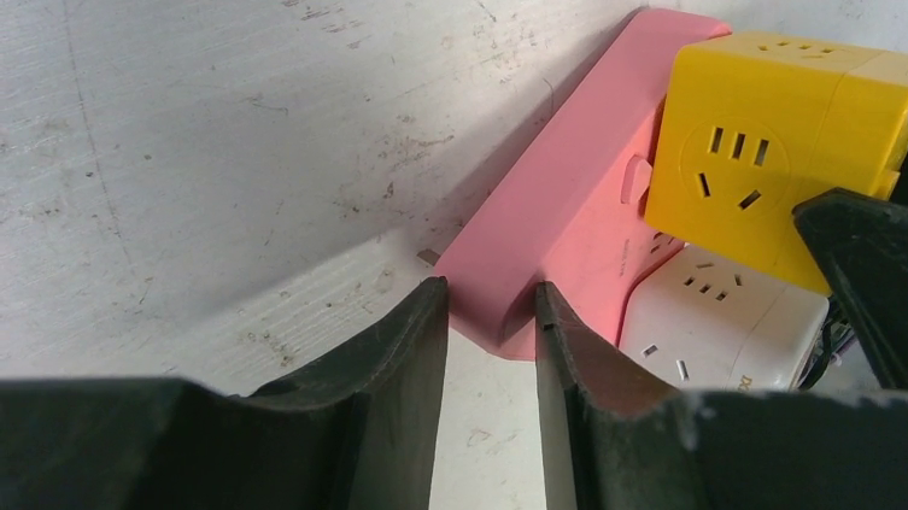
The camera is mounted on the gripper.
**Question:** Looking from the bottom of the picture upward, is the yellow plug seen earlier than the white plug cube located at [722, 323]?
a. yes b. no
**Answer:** b.

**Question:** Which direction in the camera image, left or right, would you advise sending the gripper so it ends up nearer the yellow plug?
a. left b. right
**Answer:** b.

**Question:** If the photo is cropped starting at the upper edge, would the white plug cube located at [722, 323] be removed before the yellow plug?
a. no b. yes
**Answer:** a.

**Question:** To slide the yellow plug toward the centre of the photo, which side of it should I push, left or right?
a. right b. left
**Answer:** a.

